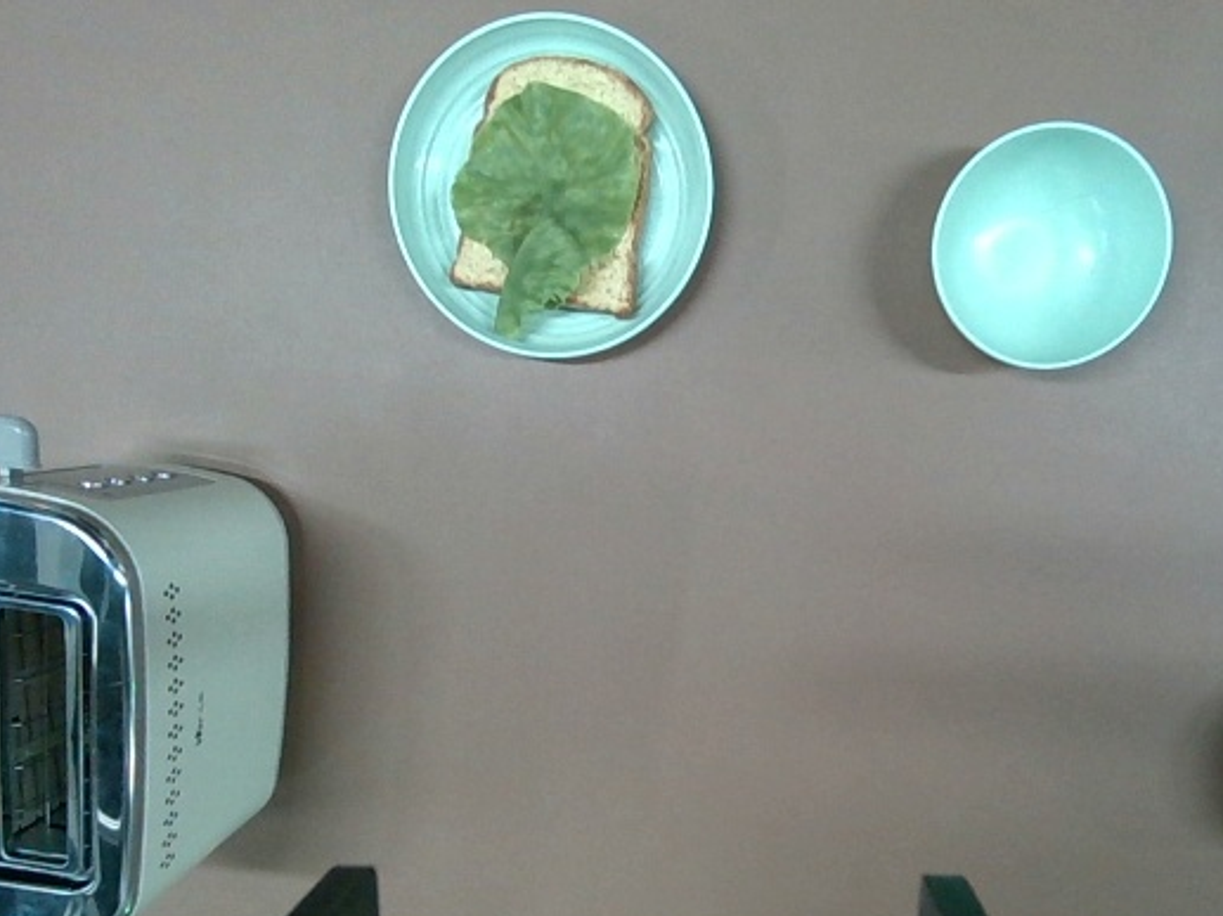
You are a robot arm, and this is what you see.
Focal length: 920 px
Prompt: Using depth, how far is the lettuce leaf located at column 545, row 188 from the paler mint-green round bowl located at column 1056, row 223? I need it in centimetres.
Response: Close to 31.1 cm.

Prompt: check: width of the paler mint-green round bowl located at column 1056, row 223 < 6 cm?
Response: No

